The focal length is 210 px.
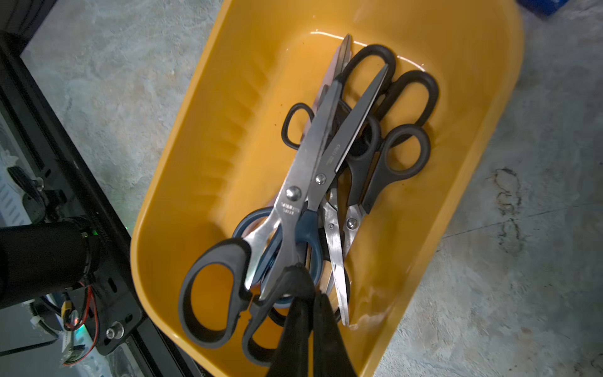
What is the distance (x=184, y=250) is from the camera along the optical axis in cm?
16.4

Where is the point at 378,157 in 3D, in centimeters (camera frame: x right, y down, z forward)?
(5.5, -2.0, 15.5)

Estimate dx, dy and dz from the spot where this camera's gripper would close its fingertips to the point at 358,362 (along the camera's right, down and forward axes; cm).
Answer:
(3.0, 4.2, 2.4)

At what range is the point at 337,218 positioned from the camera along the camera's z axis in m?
0.15

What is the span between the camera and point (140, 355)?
0.21m

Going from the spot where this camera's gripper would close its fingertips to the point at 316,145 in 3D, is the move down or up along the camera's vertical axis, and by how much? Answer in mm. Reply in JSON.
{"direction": "up", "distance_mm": 76}

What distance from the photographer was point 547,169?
14.5cm

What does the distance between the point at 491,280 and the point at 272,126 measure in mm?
198

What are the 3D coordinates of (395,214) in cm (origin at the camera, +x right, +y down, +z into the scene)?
(6.9, 2.0, 15.8)

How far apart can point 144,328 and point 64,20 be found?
343mm

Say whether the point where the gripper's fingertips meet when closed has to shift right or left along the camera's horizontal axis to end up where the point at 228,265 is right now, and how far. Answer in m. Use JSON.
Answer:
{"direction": "left", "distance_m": 0.035}

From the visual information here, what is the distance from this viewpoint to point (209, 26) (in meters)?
0.20

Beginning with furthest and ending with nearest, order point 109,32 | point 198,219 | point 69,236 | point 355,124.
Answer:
point 109,32 → point 69,236 → point 198,219 → point 355,124

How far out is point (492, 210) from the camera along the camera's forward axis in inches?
5.96

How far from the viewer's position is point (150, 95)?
0.725ft

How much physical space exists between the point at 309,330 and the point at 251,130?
15.1 centimetres

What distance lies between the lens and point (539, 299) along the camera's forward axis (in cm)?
14.5

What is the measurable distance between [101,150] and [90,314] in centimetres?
16.2

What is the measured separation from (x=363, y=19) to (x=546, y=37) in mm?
126

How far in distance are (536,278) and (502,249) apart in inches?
1.07

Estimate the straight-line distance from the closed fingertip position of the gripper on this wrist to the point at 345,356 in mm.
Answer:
34

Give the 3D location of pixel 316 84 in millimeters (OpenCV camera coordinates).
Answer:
(10, -78, 175)

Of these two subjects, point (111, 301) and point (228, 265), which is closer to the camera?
point (228, 265)

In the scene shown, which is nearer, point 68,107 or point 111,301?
point 111,301

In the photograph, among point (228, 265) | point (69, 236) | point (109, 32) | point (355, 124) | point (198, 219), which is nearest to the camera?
point (228, 265)

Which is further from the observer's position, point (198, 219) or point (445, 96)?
point (198, 219)

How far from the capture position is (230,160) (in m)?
0.18
